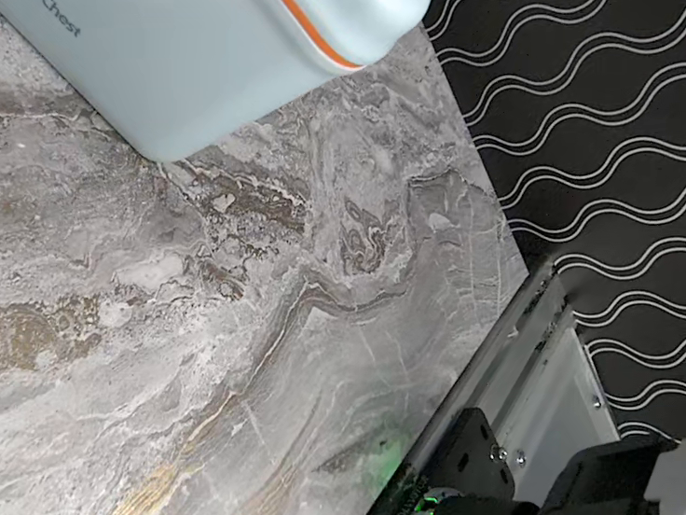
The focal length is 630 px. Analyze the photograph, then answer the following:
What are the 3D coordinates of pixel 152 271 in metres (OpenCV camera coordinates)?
(-0.095, 0.006, 0.294)

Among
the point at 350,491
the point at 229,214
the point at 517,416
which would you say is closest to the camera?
the point at 229,214

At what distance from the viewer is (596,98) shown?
1.810 ft

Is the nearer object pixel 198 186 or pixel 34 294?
pixel 34 294

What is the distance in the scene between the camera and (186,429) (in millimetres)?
293

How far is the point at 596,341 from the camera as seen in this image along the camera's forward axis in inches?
25.55

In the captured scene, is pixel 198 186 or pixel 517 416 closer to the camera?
pixel 198 186

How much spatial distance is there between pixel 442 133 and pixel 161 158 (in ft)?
0.959

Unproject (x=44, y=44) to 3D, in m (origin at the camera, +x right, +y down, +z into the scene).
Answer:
(-0.134, -0.089, 0.259)

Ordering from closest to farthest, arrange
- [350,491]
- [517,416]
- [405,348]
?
[350,491] < [405,348] < [517,416]

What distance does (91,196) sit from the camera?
0.903ft

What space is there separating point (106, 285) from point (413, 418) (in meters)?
0.237

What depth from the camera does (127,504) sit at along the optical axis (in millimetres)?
261

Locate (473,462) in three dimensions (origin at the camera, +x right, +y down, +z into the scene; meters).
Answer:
(0.084, 0.132, 0.457)

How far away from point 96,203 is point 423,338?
259 mm

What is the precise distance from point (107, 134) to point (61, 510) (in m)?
0.161

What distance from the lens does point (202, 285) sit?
0.316m

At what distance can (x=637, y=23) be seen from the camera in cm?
51.5

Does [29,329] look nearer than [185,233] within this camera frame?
Yes

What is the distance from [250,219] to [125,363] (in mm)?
111

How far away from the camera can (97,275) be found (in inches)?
10.62

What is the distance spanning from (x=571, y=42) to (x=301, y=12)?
1.292ft

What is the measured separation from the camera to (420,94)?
51.9 cm
